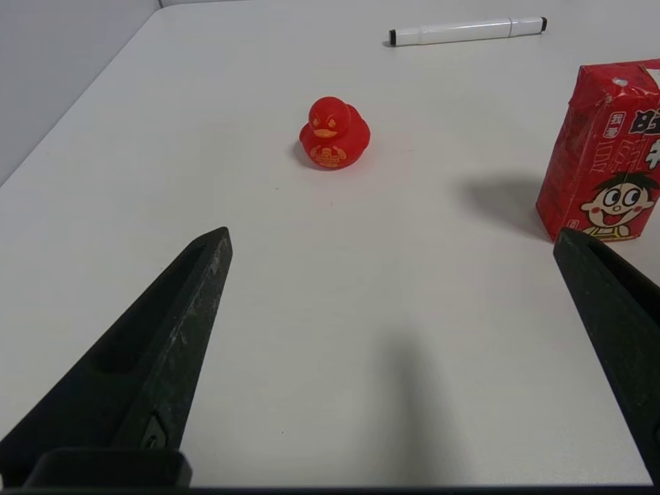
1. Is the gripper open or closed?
Open
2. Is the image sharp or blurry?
Mostly sharp
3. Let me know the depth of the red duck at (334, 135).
32.5 cm
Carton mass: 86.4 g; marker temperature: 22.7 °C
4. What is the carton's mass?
86.4 g
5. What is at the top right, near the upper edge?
It is a white marker with black ends.
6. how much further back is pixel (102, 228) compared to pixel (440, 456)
12.9 cm
